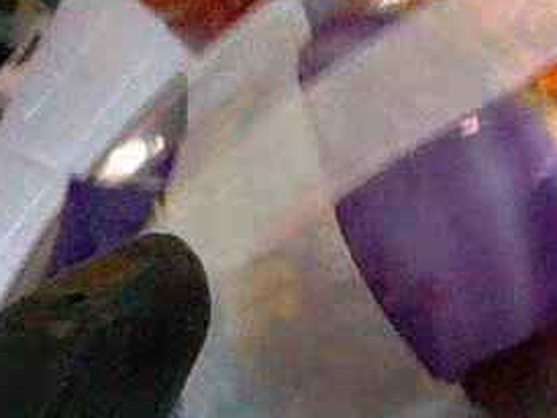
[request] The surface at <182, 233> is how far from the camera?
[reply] roughly 12.7 cm
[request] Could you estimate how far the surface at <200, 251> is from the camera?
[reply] roughly 12.1 cm
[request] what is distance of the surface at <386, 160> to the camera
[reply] roughly 10.5 cm
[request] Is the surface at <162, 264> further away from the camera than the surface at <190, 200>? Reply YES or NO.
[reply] NO
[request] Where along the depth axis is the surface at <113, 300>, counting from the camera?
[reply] roughly 8.4 cm
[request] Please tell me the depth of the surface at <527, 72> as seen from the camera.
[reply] roughly 9.9 cm
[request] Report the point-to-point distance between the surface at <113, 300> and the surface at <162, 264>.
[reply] roughly 1.8 cm
